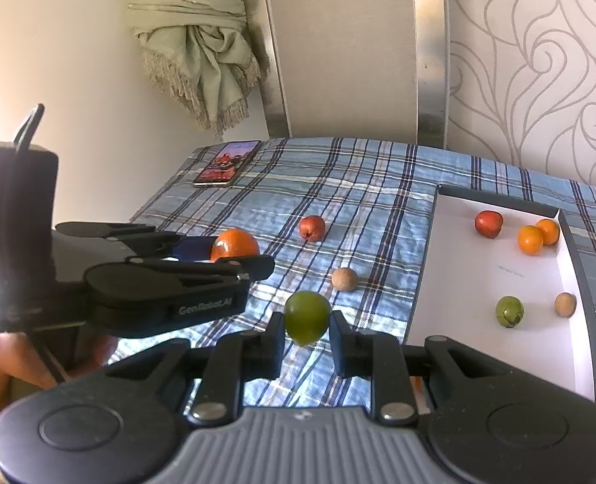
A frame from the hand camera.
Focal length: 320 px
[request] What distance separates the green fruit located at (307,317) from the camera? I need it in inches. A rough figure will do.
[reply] 6
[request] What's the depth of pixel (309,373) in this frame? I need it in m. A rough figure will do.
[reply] 0.25
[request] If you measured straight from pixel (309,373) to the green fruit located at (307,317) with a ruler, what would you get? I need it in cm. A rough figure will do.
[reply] 13
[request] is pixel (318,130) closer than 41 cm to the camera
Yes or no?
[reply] no
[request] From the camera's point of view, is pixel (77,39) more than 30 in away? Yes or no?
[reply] no
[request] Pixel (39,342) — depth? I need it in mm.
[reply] 109
